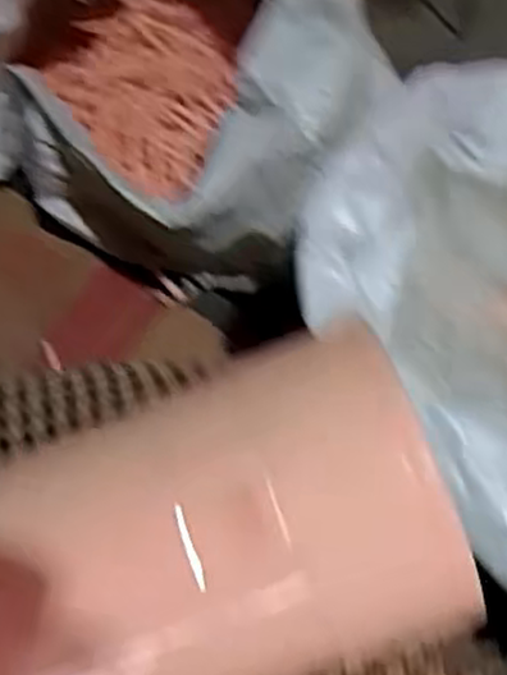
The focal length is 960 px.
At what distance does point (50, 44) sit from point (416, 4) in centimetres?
57.5

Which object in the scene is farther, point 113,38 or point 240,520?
point 113,38

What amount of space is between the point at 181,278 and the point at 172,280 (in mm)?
10

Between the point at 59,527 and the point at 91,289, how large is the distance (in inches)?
28.31

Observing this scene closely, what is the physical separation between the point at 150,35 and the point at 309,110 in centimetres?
34.0

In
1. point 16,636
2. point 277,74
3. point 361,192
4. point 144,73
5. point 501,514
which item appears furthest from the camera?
point 144,73

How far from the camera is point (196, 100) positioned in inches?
42.67

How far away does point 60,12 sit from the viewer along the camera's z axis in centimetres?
110.4

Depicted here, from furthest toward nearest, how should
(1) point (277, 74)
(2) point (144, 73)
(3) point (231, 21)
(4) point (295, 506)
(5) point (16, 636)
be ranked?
(3) point (231, 21), (2) point (144, 73), (1) point (277, 74), (4) point (295, 506), (5) point (16, 636)

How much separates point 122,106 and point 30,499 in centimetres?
77.9

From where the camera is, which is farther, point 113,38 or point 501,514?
point 113,38

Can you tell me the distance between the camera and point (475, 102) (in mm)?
767

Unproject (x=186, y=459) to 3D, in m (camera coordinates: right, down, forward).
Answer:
(-0.026, 0.048, 0.383)

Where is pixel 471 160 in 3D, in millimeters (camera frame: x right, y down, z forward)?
(181, -147, 789)

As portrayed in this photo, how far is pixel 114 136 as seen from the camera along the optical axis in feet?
3.524

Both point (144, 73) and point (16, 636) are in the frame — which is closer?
point (16, 636)

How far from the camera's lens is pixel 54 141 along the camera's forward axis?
3.119 feet

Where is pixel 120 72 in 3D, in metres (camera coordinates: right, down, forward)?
(-0.153, -0.308, 1.109)

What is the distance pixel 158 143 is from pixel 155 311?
187 millimetres

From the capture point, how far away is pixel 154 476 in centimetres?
38.2

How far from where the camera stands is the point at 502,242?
796 mm

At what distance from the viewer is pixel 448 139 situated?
0.789 meters

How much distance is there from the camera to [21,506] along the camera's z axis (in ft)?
1.231
